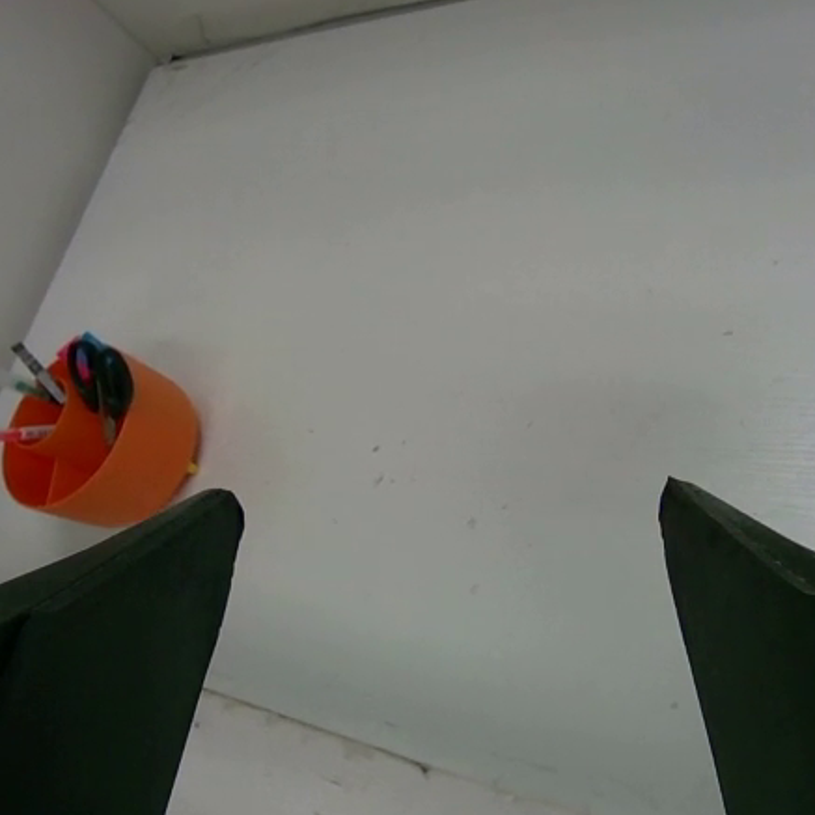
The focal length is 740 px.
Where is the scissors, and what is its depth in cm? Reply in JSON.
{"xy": [99, 372], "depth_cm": 57.9}
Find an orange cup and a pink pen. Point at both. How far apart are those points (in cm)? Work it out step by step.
Orange cup: pixel (66, 474), depth ≈ 60.3 cm
Pink pen: pixel (28, 433), depth ≈ 58.8 cm
Offset across the image ≈ 4.1 cm
Depth offset = 60.3 - 58.8 = 1.5 cm
Distance = √(offset across the image² + depth offset²) = √(4.1² + 1.5²) = 4.4 cm
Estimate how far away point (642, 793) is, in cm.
41.7
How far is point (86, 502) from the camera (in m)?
0.581
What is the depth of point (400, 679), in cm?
50.4
